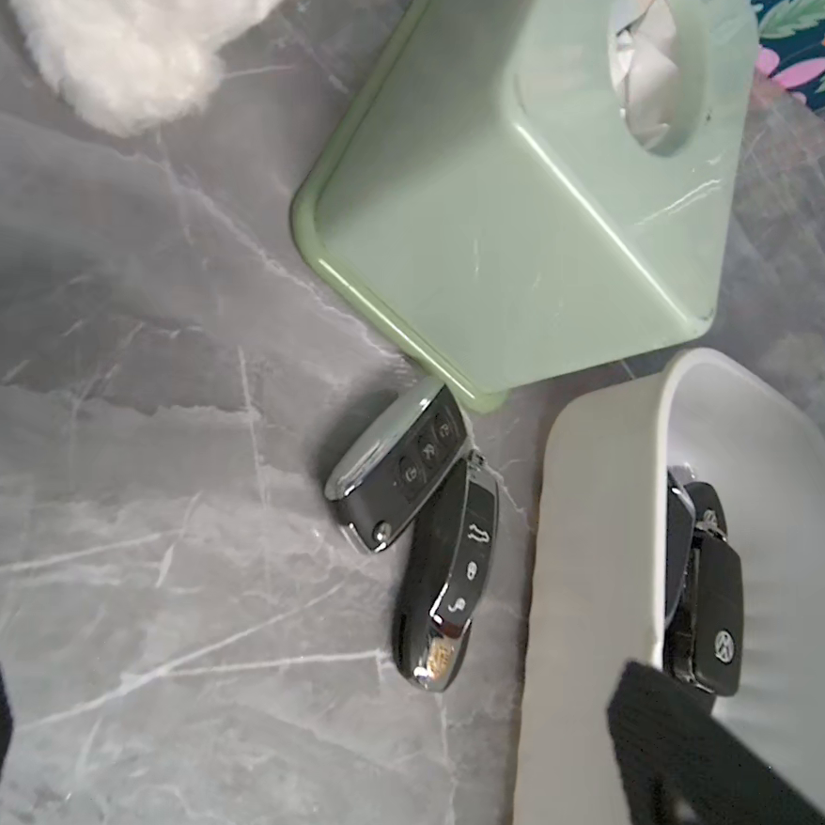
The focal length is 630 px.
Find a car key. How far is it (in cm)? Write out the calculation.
Position in the image: (393, 468)
Opposite edges: (344, 526), (455, 400)
Size in the image = √((455 − 344)² + (526 − 400)²) = 168 px
Actual size ≈ 6.3 cm
Depth = focal length × actual size ÷ size in the image = 630 × 6.3 ÷ 168 = 23.6 cm
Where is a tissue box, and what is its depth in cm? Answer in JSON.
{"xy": [518, 237], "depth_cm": 19.5}
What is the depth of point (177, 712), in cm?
18.5
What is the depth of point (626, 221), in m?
0.185
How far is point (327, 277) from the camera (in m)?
0.243
